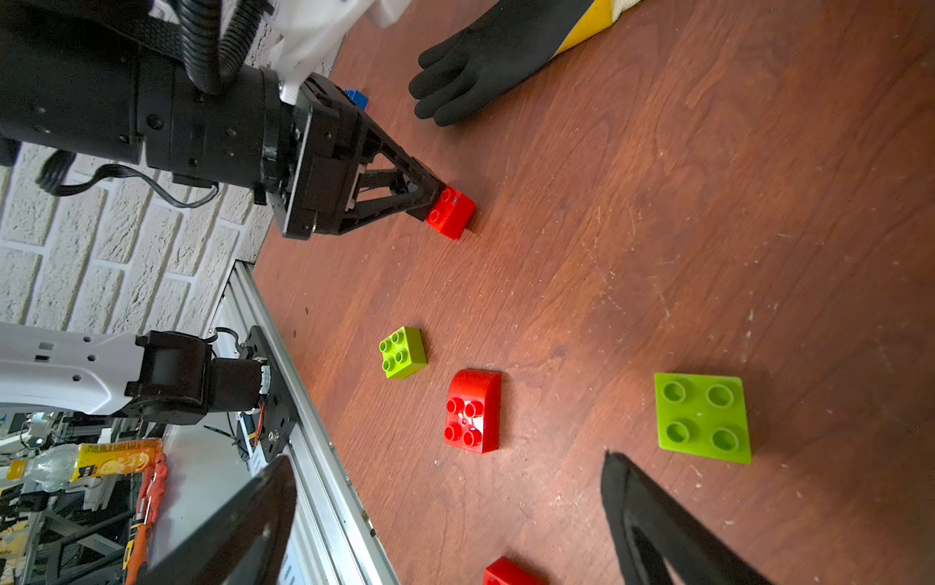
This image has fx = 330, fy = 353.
the lime green studded brick at (699, 403) lateral offset from the fingertips: Right: 0.106 m
TCP advance needed to reach the lime green studded brick at (699, 403): 0.044 m
